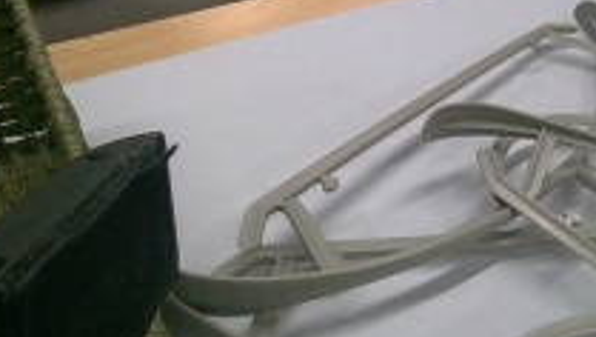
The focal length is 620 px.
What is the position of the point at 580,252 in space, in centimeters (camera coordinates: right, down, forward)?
(14.1, 4.3, 29.7)

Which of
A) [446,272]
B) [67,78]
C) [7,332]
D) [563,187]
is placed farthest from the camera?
[67,78]

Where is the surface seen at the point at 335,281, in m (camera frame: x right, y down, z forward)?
(0.017, 0.049, 0.277)

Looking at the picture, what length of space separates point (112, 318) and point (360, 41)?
0.430m

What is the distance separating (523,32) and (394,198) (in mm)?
237

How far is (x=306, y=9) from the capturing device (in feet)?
1.816

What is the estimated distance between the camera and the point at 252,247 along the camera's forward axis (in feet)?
1.006

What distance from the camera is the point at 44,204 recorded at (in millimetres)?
75

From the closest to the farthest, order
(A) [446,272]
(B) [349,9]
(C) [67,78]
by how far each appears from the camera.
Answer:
(A) [446,272], (C) [67,78], (B) [349,9]

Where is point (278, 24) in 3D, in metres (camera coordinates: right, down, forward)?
(-0.016, -0.125, 0.535)

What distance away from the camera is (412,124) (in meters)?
0.408

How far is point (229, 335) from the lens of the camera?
10.89 inches

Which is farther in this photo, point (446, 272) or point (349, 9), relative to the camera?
point (349, 9)

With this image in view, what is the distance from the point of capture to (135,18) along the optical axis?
1744mm

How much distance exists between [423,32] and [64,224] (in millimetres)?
459

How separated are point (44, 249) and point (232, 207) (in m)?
0.287

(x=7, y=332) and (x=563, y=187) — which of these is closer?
(x=7, y=332)

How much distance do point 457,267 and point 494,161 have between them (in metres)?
0.070

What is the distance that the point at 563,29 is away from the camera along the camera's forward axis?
1.572 feet

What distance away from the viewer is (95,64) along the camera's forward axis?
49.0 cm

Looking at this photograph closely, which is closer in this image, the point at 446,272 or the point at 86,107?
the point at 446,272

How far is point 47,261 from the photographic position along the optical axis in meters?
0.065

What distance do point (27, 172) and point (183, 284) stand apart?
147 millimetres
